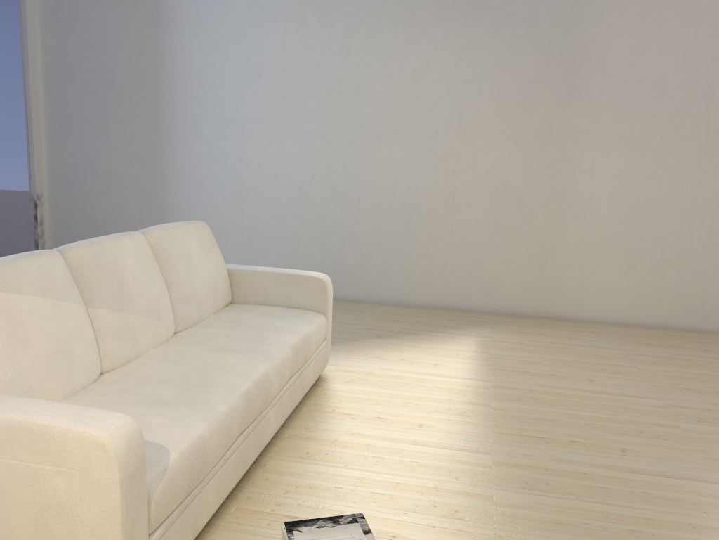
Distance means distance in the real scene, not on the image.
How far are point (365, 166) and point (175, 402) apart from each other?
3321 millimetres

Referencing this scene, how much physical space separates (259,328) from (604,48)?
338 cm

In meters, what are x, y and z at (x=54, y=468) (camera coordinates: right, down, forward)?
(-0.75, 0.49, 1.52)

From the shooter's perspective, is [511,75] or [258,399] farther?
[511,75]

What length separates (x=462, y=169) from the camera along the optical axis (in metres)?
4.96

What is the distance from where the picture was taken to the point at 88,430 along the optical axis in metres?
1.50

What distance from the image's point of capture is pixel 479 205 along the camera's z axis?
498 centimetres

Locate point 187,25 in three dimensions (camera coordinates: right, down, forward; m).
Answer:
(-1.43, -2.03, 5.19)

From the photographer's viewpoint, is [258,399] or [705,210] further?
[705,210]

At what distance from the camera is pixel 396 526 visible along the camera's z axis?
2123 millimetres

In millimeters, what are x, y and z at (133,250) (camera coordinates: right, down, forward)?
(-974, -83, 2687)

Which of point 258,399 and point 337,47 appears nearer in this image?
point 258,399

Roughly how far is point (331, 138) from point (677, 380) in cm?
309

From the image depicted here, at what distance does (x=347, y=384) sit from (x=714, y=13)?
370 centimetres

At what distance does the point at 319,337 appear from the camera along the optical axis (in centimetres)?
327

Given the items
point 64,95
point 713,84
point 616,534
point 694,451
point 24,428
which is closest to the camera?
point 24,428

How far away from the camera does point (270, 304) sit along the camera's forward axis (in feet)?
11.6

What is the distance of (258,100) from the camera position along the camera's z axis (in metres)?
5.18

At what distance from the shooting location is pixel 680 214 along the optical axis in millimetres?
4695

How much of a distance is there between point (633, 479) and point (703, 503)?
0.25m

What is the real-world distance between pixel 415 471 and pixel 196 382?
0.94m

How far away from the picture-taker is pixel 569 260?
4.91 metres

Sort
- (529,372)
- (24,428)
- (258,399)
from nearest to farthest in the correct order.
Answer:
(24,428) < (258,399) < (529,372)
